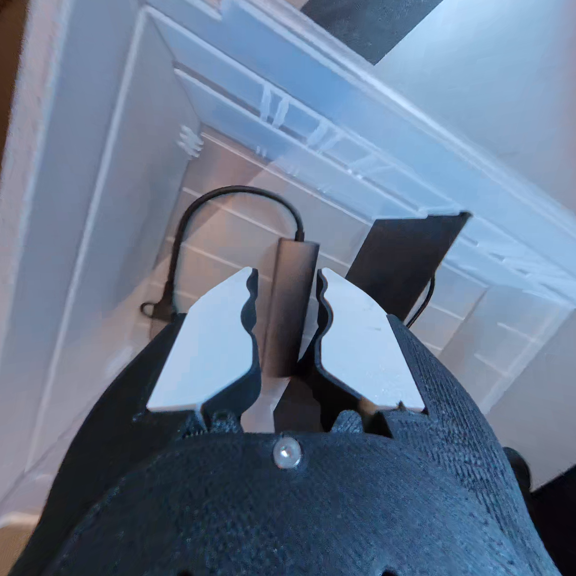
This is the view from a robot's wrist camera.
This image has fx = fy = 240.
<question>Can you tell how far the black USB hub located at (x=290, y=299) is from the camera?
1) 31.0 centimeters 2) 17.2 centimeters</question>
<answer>2)</answer>
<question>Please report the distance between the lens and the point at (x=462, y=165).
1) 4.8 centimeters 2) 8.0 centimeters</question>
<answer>2)</answer>
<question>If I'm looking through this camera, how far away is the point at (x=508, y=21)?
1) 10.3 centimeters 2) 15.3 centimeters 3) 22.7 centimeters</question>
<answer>2)</answer>
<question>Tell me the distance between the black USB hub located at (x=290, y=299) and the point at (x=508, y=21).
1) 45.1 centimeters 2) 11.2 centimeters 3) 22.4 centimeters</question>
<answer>3)</answer>
